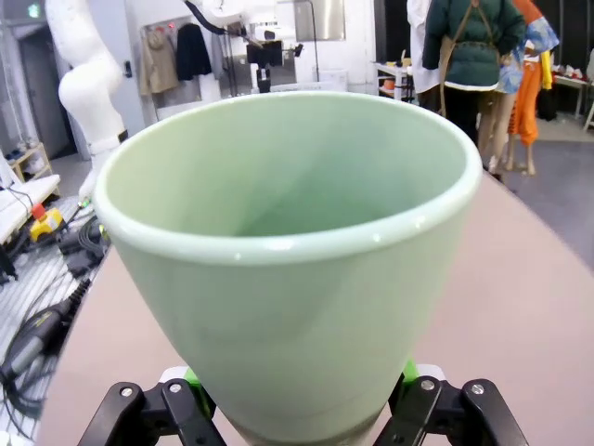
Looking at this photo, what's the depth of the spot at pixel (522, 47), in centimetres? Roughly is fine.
Approximately 147 cm.
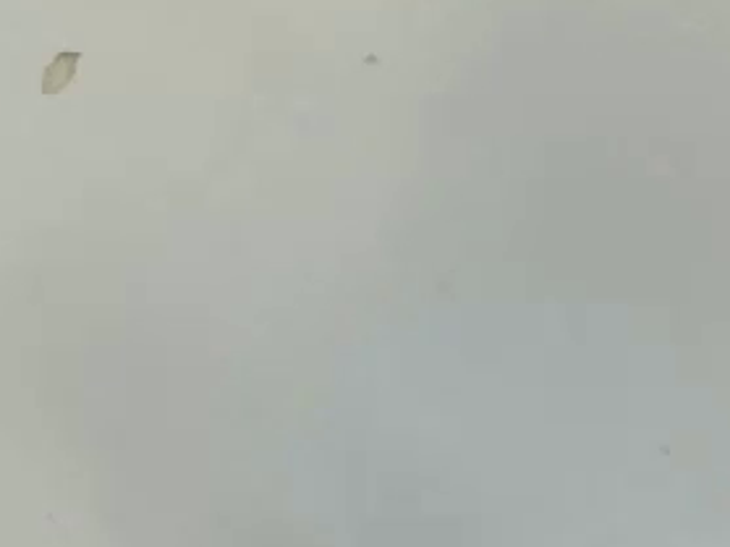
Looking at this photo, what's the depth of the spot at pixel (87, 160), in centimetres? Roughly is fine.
Approximately 28 cm.
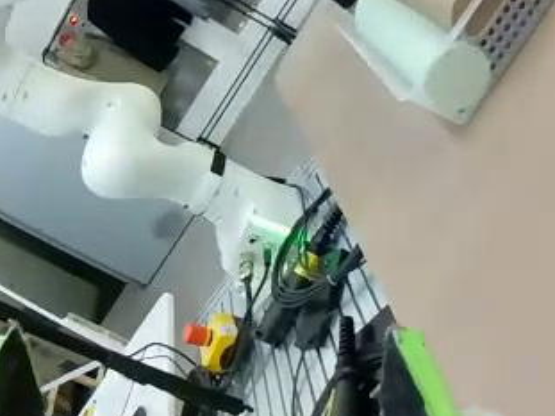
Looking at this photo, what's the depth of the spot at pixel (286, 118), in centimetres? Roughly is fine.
Approximately 362 cm.
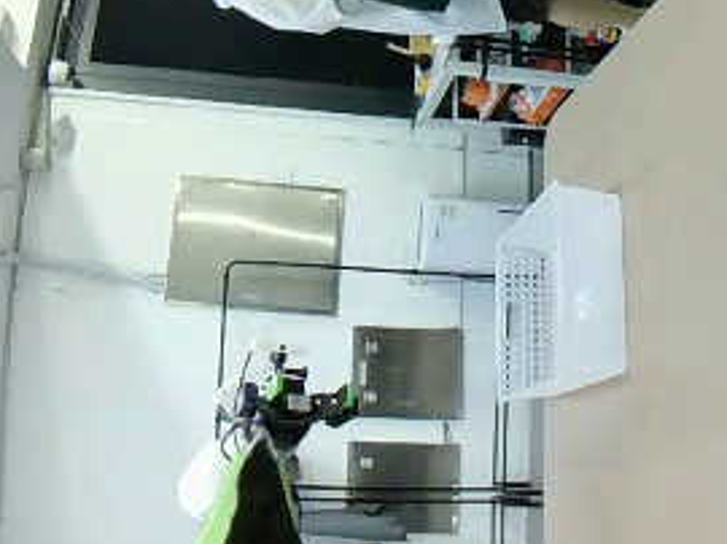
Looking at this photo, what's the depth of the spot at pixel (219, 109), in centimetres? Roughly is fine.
Approximately 452 cm.
